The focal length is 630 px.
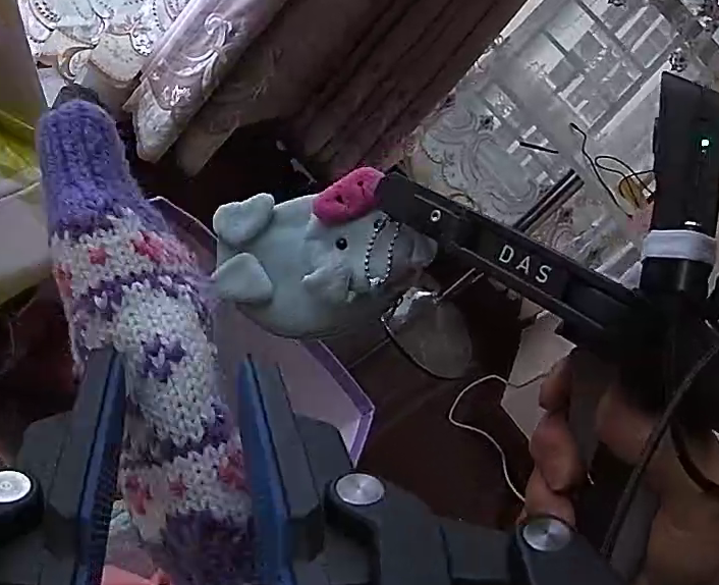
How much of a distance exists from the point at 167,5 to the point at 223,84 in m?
0.210

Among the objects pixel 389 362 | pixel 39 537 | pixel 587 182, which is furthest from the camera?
pixel 389 362

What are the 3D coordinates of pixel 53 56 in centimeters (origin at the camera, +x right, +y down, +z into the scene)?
(-60.6, -47.6, 109.4)

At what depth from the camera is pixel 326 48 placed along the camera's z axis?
161.2 cm

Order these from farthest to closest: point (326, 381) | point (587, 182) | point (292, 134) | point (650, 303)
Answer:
point (292, 134) > point (587, 182) > point (326, 381) > point (650, 303)

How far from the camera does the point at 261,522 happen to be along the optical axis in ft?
0.286

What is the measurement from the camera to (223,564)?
4.40 inches

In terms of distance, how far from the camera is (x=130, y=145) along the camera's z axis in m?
1.332

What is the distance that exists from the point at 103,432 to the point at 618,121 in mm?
2014

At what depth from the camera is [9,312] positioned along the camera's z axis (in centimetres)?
34.2

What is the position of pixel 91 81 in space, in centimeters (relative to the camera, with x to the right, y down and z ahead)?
(-59.0, -47.3, 125.6)

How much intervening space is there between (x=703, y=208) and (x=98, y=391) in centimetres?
20.0

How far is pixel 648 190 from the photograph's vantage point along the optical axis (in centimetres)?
159.0

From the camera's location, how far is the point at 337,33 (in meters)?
1.613

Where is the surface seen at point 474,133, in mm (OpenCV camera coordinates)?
(399, -510, 2039)

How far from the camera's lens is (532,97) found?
1.885m

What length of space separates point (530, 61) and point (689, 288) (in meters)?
1.846

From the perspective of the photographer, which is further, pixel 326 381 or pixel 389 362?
pixel 389 362

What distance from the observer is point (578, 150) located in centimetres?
156.8

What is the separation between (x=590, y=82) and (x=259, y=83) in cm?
113.4

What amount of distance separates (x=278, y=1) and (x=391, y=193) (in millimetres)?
963

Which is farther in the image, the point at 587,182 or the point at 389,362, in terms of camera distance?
the point at 389,362

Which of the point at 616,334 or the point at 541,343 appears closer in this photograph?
the point at 616,334
